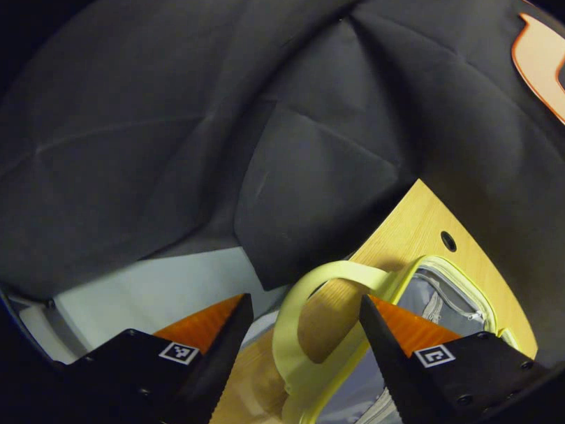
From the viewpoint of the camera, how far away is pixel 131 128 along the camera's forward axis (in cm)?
28.2

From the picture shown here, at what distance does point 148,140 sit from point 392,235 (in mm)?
450

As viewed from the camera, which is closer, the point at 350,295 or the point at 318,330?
the point at 318,330

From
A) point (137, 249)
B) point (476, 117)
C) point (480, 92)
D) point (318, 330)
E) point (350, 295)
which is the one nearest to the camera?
point (318, 330)

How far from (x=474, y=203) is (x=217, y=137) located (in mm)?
617

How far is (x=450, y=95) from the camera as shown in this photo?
0.29 m

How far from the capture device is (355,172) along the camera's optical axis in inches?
22.05

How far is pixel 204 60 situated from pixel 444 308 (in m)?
0.53

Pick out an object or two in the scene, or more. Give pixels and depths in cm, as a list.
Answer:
- pale floor [157,290]: 64.7 cm

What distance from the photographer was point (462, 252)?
362mm

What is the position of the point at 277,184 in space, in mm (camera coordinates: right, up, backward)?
(-15, 90, -632)

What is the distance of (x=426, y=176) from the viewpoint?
18.18 inches

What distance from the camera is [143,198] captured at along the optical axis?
0.43 meters

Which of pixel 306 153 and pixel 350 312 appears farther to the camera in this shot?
pixel 306 153

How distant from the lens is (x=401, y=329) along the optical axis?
86 mm

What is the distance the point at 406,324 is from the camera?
9.0 centimetres

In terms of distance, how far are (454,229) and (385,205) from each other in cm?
22.6

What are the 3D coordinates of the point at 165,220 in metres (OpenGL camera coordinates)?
(-0.327, -0.030, -0.556)
